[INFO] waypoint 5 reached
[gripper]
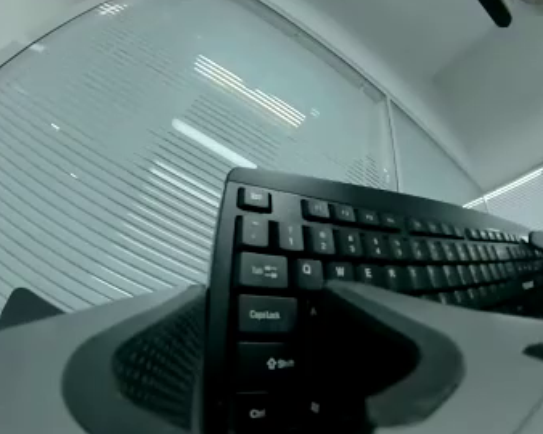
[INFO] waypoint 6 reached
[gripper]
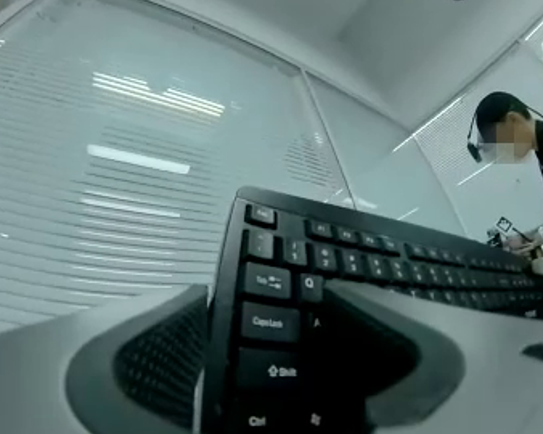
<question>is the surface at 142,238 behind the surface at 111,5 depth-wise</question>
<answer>No</answer>
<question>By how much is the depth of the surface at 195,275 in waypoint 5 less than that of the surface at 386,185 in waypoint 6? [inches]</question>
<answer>24.7</answer>
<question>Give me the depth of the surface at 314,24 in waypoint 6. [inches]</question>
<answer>74.8</answer>
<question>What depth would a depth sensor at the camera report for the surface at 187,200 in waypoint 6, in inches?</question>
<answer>20.1</answer>
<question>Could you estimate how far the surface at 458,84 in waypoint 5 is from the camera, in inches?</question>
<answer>71.4</answer>
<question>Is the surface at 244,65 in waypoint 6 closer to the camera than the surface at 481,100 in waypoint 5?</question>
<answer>Yes</answer>
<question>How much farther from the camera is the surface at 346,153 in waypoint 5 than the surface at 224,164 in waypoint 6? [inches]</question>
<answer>8.3</answer>
